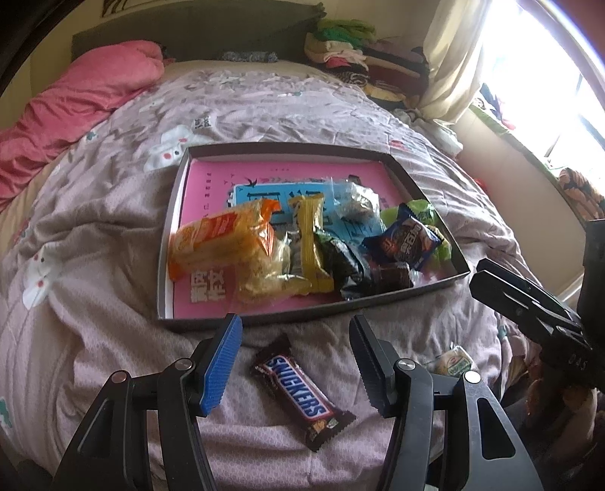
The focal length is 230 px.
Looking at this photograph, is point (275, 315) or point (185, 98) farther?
point (185, 98)

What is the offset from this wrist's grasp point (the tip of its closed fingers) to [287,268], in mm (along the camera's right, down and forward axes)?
(-8, -27, 54)

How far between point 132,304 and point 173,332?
54 millimetres

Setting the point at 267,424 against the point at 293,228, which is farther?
the point at 293,228

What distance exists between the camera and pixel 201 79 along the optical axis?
1.942 feet

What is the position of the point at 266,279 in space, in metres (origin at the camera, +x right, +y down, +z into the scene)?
(-0.023, 0.015, 0.174)

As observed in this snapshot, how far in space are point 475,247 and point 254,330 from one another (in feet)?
1.153

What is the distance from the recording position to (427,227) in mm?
235

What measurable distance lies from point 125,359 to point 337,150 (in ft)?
1.142

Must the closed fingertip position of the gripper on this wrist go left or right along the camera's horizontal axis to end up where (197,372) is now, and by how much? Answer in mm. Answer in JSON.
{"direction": "left", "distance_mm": 34}

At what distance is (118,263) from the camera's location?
0.593 feet

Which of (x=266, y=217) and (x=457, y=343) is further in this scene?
(x=457, y=343)

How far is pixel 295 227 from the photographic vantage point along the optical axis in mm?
215

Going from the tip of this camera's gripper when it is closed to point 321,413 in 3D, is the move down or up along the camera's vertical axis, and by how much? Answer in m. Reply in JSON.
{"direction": "down", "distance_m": 0.070}

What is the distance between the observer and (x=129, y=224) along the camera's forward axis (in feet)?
0.603

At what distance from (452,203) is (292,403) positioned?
14.11 inches

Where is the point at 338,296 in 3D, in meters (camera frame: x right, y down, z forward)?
(0.034, 0.031, 0.190)

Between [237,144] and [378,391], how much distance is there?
30.0 cm

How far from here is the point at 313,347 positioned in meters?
0.172

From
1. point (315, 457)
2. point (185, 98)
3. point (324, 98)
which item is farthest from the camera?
point (324, 98)

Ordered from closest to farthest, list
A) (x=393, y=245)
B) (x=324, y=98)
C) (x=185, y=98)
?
(x=393, y=245), (x=185, y=98), (x=324, y=98)

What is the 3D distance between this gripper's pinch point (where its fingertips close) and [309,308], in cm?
2.8

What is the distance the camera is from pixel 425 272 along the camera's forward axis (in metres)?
0.220

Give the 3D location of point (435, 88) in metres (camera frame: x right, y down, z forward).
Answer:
(0.992, -1.230, 1.126)

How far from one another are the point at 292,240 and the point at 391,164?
0.773ft

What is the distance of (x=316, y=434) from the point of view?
4.93 inches

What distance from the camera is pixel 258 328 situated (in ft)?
0.542
